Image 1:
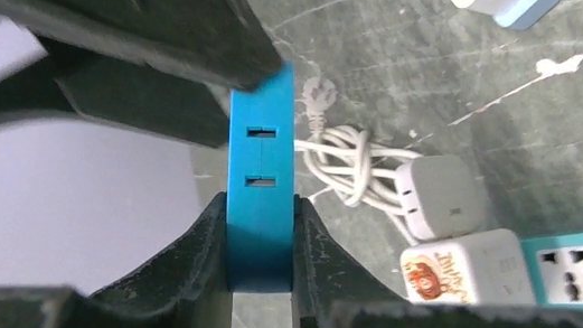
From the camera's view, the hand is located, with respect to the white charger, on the left.
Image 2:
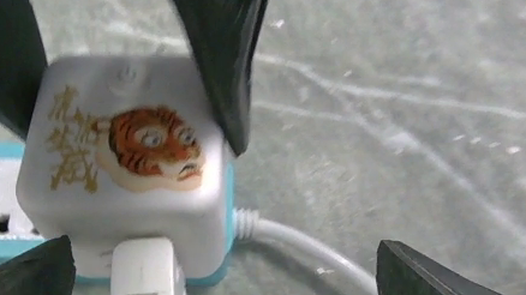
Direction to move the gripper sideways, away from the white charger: right.
